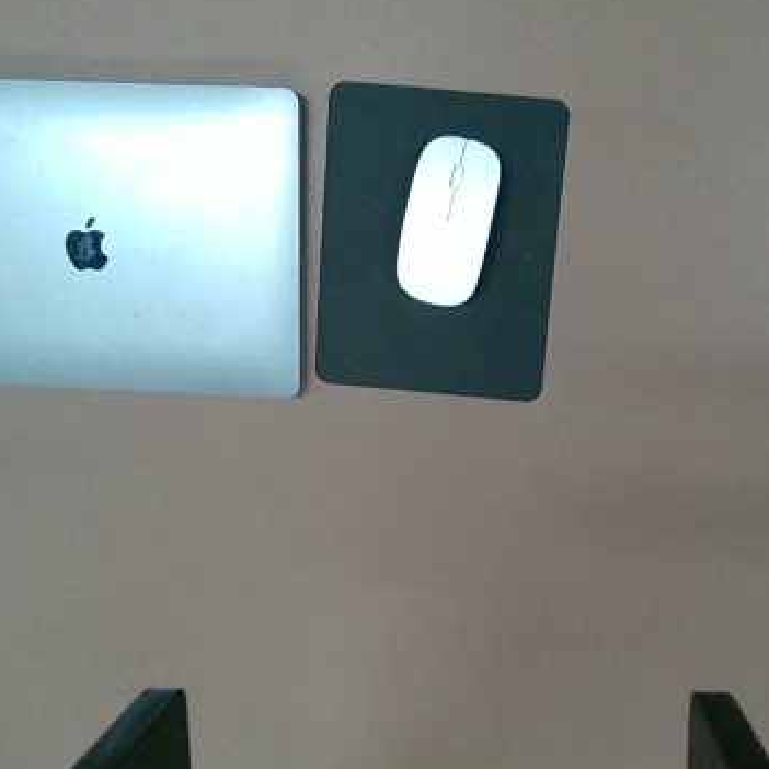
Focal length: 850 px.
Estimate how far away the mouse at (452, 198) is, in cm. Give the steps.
Actual size ≈ 11.2 cm
Edges: (431, 304), (464, 139)
Size in the image = √((464 - 431)² + (304 - 139)²) = 168 px
Distance = focal length × actual size / size in the image = 850 × 11.2 / 168 = 56.7 cm
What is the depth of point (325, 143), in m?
0.581
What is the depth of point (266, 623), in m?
0.655
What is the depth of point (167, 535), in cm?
64.2
